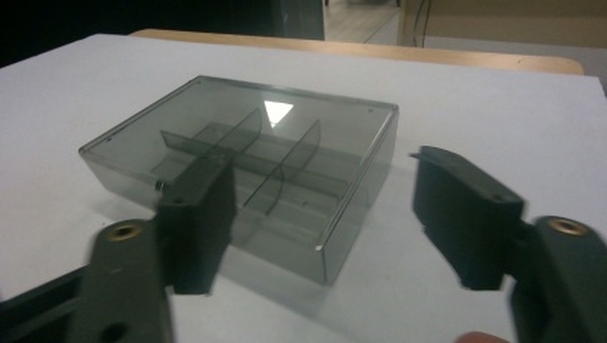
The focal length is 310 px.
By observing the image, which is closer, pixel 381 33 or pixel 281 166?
pixel 281 166

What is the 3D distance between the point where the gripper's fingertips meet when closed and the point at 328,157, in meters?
0.133

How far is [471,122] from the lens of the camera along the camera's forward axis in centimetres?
27.0

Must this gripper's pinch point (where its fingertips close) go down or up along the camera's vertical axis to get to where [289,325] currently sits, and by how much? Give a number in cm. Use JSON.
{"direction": "down", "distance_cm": 7.0}

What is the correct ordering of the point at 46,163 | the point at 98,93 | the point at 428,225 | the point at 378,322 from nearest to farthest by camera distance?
the point at 428,225 < the point at 378,322 < the point at 46,163 < the point at 98,93

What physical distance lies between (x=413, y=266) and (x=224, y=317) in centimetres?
10.5

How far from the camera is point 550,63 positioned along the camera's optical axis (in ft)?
1.232

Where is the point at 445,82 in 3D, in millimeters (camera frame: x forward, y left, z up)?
(329, -152, 95)

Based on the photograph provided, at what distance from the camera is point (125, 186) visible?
8.30 inches

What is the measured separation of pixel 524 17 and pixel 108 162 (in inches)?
57.80

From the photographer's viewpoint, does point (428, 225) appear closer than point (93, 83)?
Yes

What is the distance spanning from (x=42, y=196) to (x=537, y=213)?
360mm

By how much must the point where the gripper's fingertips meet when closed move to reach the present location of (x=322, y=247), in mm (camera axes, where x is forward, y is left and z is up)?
(26, 0, -28)

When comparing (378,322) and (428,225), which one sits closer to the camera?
(428,225)

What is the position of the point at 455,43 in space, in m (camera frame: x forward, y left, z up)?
(1.332, -0.659, 0.551)

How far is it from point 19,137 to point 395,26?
2689 mm

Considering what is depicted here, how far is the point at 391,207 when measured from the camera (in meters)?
0.207

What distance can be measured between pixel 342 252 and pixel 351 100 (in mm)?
109

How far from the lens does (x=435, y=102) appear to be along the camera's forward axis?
30.0 centimetres

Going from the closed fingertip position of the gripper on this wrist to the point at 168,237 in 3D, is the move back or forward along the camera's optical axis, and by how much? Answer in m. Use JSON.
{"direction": "back", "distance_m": 0.038}

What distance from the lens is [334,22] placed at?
2.789 metres

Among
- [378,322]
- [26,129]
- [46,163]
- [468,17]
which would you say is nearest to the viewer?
[378,322]

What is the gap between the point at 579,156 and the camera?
0.736ft

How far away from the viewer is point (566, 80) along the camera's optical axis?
0.305 metres

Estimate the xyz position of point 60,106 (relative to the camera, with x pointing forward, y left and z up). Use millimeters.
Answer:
(380, 298, 80)

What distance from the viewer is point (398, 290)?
0.533ft

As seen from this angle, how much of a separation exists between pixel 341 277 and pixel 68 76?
0.509 metres
